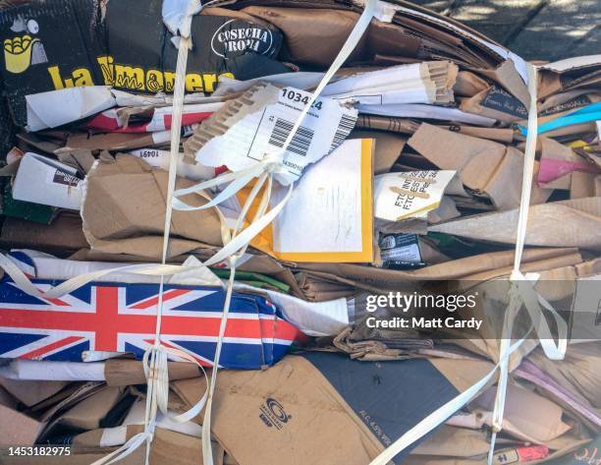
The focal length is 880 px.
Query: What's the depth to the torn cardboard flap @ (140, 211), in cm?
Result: Roughly 116.4 centimetres
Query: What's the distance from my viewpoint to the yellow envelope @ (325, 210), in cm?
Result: Roughly 114.9 centimetres
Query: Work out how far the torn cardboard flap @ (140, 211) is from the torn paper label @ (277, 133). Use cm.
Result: Roughly 20.9 centimetres
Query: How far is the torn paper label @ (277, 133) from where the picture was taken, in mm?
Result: Roughly 1150 millimetres
